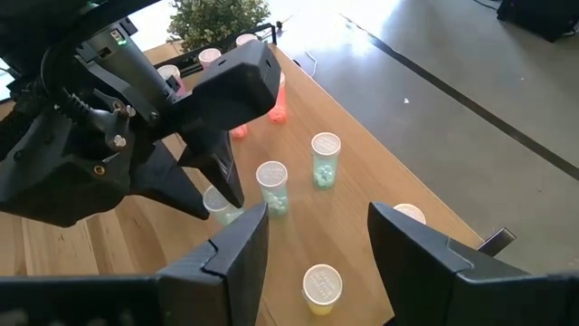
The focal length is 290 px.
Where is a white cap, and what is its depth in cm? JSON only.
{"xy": [272, 171], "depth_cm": 25.0}
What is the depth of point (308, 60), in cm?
203.1
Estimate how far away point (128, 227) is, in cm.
45.3
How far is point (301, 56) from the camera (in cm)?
206.2
